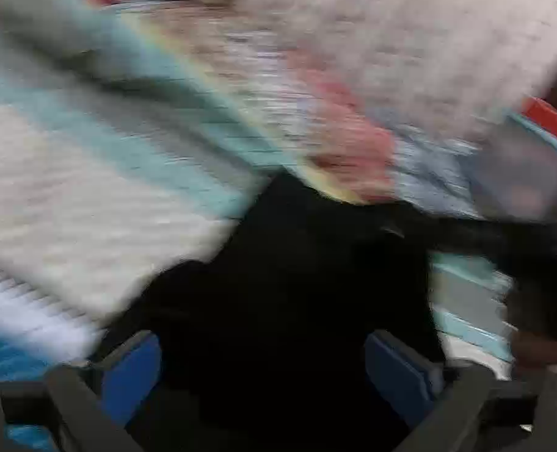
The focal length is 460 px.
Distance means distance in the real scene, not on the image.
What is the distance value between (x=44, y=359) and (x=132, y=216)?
22.9 cm

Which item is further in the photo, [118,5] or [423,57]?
[423,57]

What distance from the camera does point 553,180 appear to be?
1.301 metres

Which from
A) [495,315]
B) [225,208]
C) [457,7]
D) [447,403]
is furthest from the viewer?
[457,7]

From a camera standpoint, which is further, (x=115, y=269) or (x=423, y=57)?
(x=423, y=57)

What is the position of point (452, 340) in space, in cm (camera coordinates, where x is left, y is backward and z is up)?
(-31.1, -74.9, -20.2)

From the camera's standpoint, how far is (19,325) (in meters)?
0.257

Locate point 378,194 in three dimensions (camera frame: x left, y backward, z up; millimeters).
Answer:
(-215, -962, 68)

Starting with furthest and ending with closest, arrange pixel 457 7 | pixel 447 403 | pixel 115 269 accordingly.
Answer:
pixel 457 7, pixel 115 269, pixel 447 403

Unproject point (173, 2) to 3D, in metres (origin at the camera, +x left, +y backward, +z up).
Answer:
(0.224, -0.881, 0.486)

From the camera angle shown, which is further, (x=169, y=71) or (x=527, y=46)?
(x=527, y=46)

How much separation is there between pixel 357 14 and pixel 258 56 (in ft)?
2.139

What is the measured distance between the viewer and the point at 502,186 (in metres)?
1.460

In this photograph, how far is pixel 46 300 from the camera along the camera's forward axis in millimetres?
290

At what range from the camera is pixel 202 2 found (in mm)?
926

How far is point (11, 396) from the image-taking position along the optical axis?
79 mm

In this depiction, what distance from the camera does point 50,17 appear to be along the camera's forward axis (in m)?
0.609

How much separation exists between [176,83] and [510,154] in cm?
127.3

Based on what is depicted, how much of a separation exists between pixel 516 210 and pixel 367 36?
76.6 cm

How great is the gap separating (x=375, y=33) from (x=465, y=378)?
152.6cm

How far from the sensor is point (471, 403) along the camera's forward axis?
0.078 metres

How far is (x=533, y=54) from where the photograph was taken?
1.532 meters

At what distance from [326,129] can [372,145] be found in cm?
13.1
